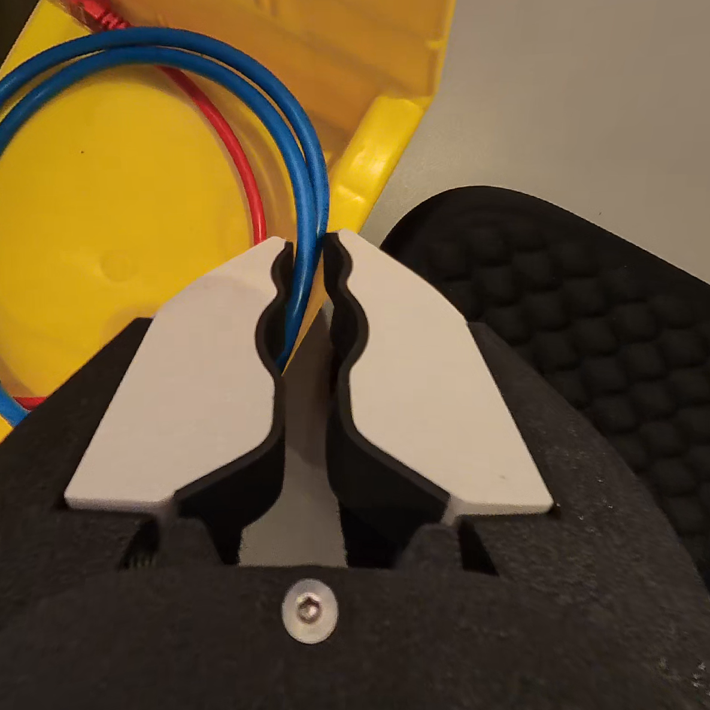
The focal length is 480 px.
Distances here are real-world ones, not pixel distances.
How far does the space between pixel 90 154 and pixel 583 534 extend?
0.646 ft

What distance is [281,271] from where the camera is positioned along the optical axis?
110 millimetres

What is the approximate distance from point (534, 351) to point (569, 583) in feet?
0.461

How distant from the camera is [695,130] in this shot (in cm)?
20.3

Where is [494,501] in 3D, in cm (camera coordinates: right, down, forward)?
(1.8, 1.8, 7.0)

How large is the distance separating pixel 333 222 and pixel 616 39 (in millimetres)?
156

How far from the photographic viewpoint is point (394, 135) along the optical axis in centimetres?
14.0

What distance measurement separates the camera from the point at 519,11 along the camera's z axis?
184 mm

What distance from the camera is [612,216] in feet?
0.678

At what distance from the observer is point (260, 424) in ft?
0.247

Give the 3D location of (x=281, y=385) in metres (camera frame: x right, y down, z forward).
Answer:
(-0.013, 0.004, 0.082)

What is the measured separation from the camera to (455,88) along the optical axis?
187 mm

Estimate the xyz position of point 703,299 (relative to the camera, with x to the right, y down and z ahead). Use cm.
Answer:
(13.5, -2.5, 20.0)

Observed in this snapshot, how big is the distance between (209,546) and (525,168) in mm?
192

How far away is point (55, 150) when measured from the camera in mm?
170

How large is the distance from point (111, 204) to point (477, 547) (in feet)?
0.584

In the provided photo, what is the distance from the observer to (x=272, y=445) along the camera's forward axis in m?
0.073
